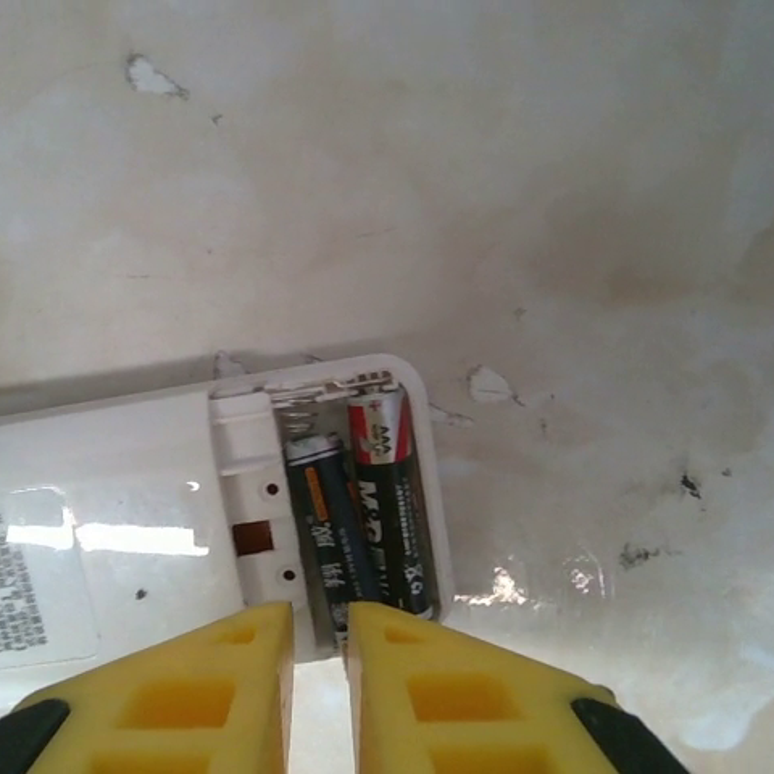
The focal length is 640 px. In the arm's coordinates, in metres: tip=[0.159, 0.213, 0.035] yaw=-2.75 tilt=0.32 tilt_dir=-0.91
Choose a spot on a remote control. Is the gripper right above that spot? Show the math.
Remote control: at (44, 549)
Where the gripper would land: (329, 586)
Error right in the image ≈ -0.048 m
Error up in the image ≈ 0.007 m
Image right, in the arm's axes = (cos(yaw), sin(yaw)) = (cos(-2.75), sin(-2.75)) = (-0.924, -0.382)
Image up, in the arm's axes = (-sin(yaw), cos(yaw)) = (0.382, -0.924)
Move = error right * image right + error up * image up = -0.048 * (-0.924, -0.382) + 0.007 * (0.382, -0.924) = (0.047, 0.012) m
Goal = tip + move = (0.159, 0.213) + (0.047, 0.012) = (0.206, 0.225) m
Distance to move = sqrt(0.047^2 + 0.012^2) = 0.049 m
Lined up (within 0.02 m)? 0.049 >= 0.02, so no
